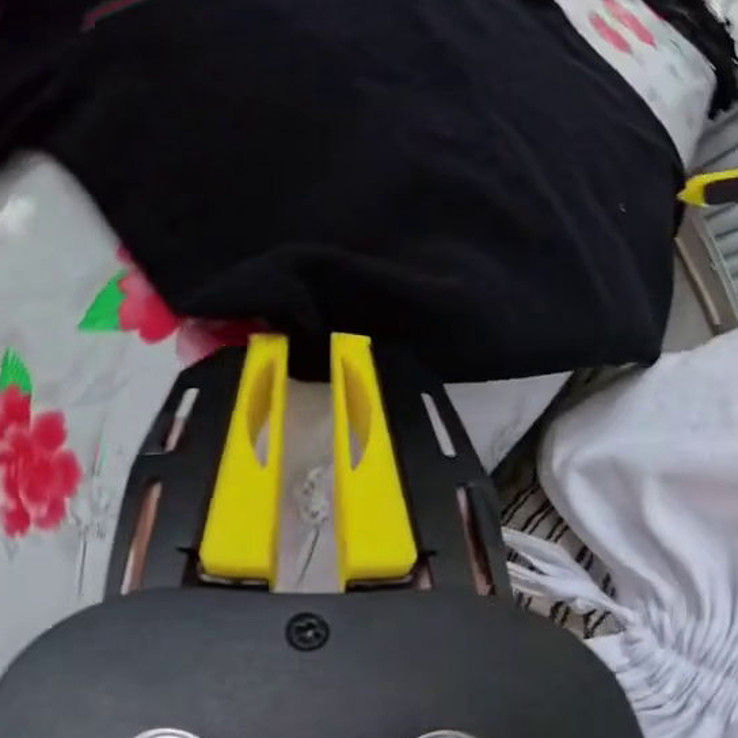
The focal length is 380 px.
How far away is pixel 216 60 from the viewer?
196mm

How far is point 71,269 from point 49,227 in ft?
0.123

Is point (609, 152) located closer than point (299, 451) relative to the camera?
No

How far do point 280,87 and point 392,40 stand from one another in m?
0.119

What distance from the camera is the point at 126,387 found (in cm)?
18.8

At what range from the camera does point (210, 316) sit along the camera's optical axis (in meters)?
0.198

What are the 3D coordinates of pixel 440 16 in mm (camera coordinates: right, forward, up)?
(80, 262, 325)

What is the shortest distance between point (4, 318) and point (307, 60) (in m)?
0.272

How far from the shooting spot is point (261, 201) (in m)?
0.203

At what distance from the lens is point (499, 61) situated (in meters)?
0.260

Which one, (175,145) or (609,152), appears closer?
(175,145)

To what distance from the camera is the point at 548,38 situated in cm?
29.9

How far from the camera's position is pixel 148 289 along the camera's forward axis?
0.641 feet

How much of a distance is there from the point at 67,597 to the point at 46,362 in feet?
0.483

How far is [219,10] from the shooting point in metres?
0.197

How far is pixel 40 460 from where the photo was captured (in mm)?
168

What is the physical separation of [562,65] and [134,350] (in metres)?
0.466

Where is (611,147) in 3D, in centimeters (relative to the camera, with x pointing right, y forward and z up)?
(23.8, 28.6, 20.0)

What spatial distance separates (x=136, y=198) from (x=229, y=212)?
6.2 centimetres

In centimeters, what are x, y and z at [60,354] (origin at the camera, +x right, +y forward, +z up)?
(-18.1, 17.8, 0.5)
